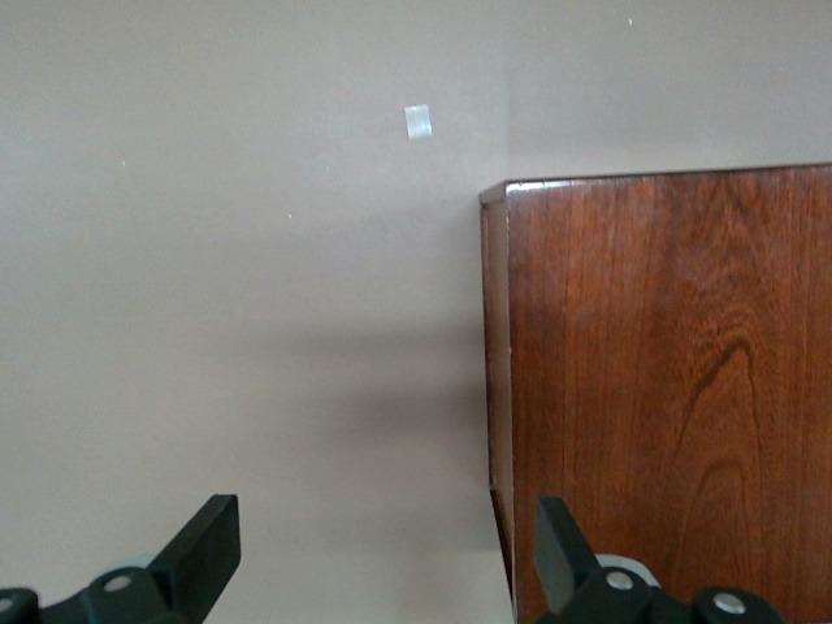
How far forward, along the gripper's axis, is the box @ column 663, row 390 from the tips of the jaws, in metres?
0.182 metres along the approach axis.
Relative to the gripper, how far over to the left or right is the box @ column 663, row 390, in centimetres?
Estimate: 17.8 centimetres right.
